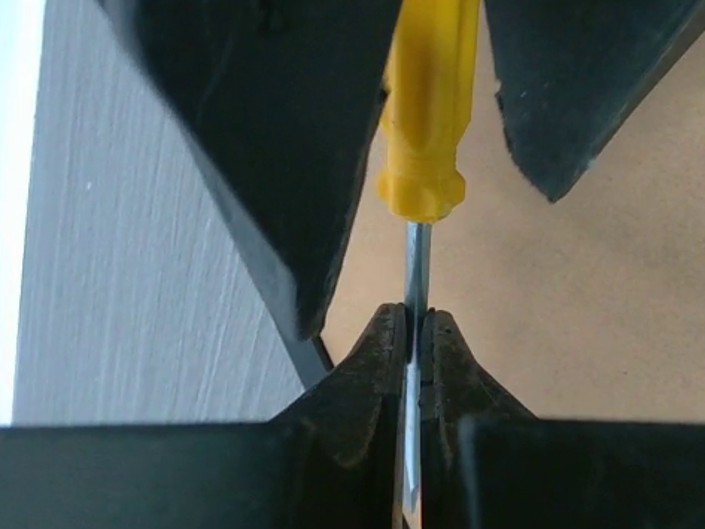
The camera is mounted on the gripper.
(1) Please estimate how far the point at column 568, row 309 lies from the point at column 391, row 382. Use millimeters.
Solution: 120 millimeters.
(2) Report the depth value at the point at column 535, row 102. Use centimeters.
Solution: 12.4 centimeters.
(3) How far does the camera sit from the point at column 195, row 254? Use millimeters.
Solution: 358 millimeters.
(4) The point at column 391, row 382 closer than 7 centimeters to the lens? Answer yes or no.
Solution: No.
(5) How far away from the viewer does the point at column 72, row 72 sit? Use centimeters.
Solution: 40.9 centimeters.
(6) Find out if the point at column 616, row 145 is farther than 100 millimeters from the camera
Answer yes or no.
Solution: Yes.
